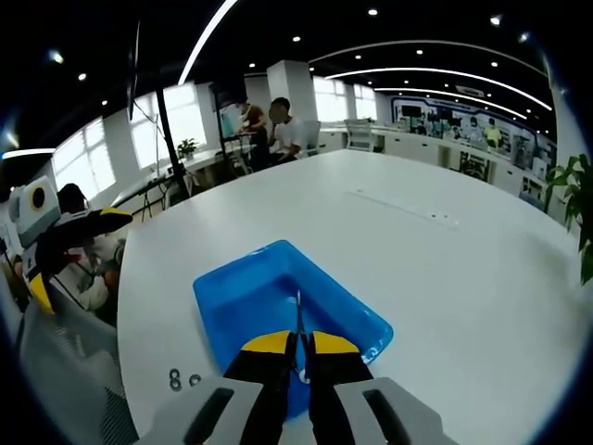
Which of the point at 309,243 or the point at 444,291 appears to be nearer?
the point at 444,291

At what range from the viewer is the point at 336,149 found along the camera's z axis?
9.400 feet

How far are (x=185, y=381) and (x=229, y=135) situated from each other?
194.9 cm

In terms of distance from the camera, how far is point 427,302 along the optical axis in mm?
187

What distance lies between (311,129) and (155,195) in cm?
336.3

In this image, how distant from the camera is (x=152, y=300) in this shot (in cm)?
22.9

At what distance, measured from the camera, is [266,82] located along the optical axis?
3.612 metres

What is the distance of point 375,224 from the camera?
0.341 meters

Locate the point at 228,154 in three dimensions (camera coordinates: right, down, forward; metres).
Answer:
(-0.768, -0.883, 1.894)

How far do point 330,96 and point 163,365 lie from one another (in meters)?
5.834

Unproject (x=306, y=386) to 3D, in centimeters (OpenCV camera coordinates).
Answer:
(0.6, 12.9, 13.2)

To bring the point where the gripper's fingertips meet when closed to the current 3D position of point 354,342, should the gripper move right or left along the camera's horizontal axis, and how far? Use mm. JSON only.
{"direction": "right", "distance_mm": 48}

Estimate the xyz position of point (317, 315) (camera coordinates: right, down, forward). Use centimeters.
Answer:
(1.9, 8.5, 19.6)

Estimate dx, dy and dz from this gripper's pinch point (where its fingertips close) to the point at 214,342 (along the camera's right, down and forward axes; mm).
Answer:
(-73, 24, 6)

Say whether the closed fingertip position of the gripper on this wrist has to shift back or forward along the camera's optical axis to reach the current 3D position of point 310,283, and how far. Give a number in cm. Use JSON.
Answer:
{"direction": "forward", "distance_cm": 7.9}

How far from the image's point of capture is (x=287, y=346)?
0.275 feet

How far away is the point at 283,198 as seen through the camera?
0.487m

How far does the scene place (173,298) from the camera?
0.235 m

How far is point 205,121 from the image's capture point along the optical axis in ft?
10.870

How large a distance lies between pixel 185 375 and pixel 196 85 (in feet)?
15.605

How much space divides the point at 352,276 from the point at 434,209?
287 millimetres

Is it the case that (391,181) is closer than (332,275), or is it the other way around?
(332,275)

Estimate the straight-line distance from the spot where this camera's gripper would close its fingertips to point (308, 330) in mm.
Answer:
67

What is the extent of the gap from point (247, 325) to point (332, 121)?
5.594m

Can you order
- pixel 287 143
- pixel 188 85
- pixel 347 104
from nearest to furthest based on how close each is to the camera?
pixel 287 143 → pixel 188 85 → pixel 347 104

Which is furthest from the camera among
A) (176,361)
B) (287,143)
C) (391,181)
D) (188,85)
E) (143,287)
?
(188,85)

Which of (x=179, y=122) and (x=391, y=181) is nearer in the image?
(x=391, y=181)
